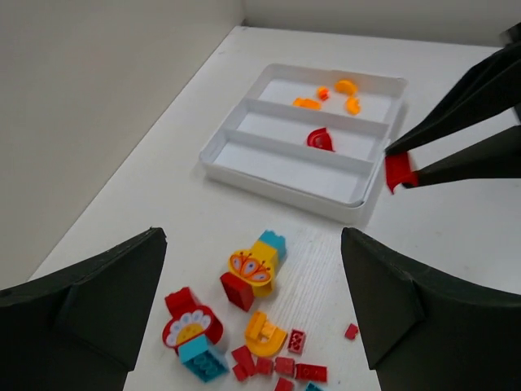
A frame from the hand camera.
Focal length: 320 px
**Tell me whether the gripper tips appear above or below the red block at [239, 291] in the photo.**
above

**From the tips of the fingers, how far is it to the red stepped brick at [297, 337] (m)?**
0.272

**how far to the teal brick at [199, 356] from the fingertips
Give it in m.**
0.246

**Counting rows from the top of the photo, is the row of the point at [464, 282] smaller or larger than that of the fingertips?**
larger

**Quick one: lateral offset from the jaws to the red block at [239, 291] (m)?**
left by 0.020

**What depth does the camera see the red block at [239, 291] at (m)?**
0.363

